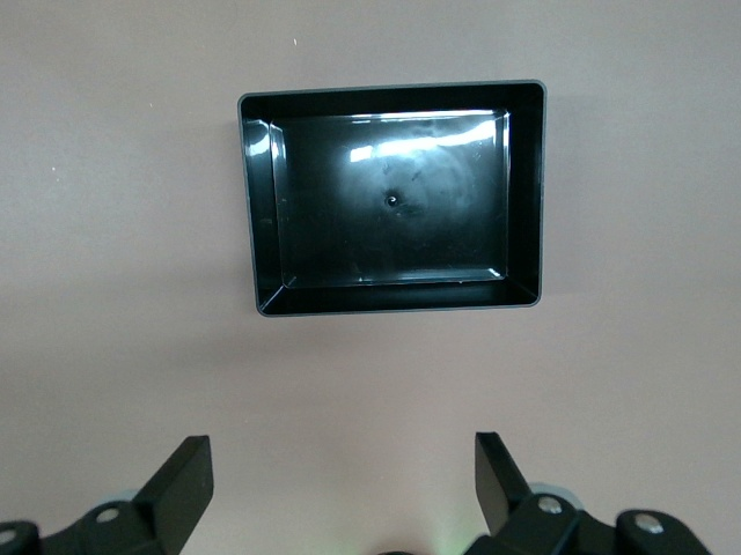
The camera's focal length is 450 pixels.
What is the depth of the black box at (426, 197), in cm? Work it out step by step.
True size ≈ 32.4 cm
Edge pixels: (248, 205), (542, 192)
Apparent size = √((542 − 248)² + (205 − 192)²) = 294 px
Distance from the camera = focal length × true size ÷ apparent size = 450 × 32.4 ÷ 294 = 49.6 cm
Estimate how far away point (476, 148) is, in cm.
56.5
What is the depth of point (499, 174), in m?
0.571
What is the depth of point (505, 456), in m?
0.131
